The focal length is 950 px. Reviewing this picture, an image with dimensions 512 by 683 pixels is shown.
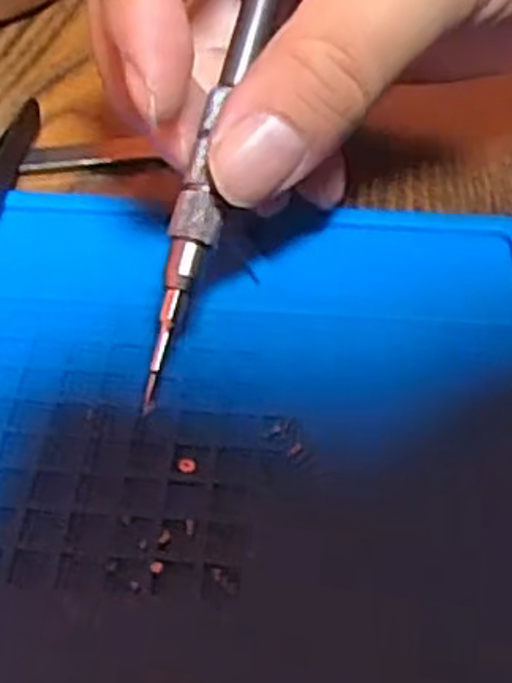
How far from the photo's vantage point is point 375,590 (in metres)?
0.161

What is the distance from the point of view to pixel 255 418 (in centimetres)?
18.1

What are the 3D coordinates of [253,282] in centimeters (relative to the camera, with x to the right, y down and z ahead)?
(-0.1, -1.3, 20.5)

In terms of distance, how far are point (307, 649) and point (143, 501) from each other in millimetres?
37

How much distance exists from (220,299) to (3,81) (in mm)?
110

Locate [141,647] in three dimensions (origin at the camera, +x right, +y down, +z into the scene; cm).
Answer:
(-1.8, 4.7, 15.1)

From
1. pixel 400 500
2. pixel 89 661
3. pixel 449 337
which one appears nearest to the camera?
pixel 89 661

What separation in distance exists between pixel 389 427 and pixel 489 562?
1.19 inches

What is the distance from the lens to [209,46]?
0.216 metres

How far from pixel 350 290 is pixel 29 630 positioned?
9.5cm

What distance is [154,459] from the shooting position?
174 millimetres

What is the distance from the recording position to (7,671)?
14.7 cm

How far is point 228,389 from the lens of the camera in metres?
0.185

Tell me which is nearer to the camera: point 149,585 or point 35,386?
point 149,585

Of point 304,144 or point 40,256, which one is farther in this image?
point 40,256

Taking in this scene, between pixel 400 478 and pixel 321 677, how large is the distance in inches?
1.55

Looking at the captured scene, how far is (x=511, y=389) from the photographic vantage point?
18.7 centimetres

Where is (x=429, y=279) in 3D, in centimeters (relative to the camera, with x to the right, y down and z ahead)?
(3.8, -1.4, 20.7)

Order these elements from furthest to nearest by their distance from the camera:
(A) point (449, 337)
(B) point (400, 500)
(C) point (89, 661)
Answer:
(A) point (449, 337), (B) point (400, 500), (C) point (89, 661)

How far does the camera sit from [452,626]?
158 millimetres

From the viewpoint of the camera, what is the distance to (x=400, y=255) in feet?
0.697

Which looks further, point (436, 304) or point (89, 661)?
point (436, 304)

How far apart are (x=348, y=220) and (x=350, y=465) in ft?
0.222
